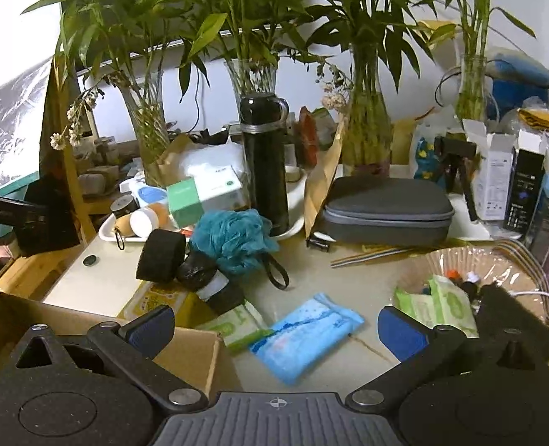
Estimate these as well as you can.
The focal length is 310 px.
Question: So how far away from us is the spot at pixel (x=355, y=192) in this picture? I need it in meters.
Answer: about 0.484 m

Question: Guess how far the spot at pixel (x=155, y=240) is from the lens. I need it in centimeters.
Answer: about 40.1 cm

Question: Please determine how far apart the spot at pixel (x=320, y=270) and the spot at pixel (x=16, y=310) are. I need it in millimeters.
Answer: about 405 mm

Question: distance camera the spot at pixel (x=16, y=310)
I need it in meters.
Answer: about 0.222 m

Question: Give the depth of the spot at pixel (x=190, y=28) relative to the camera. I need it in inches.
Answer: about 20.3 in

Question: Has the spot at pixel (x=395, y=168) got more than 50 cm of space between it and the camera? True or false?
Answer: true

